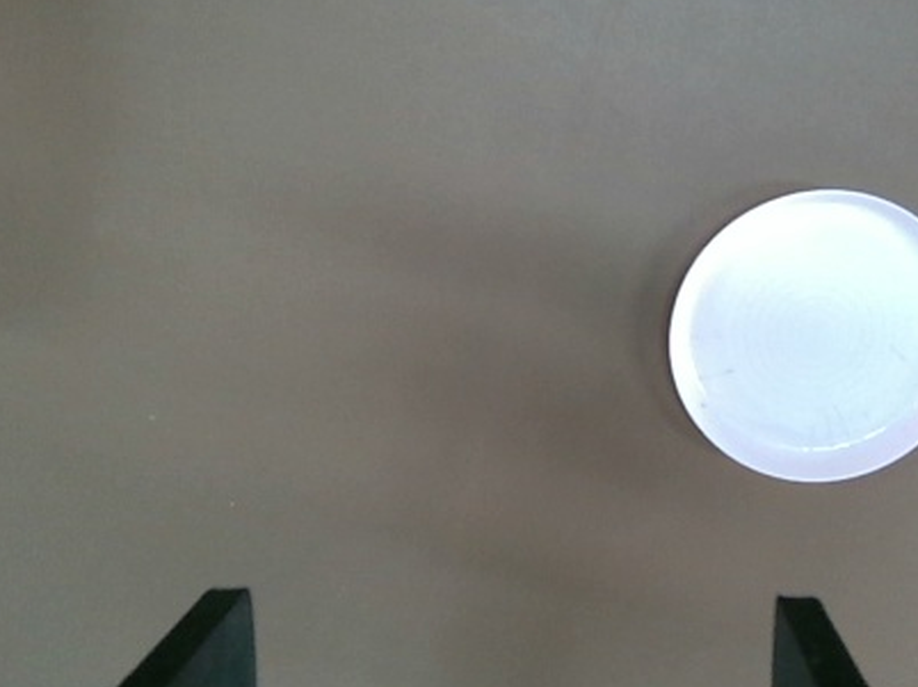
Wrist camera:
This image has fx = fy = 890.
The remaining forward travel before the fingers are even with the plate near (823,334) is 39cm.
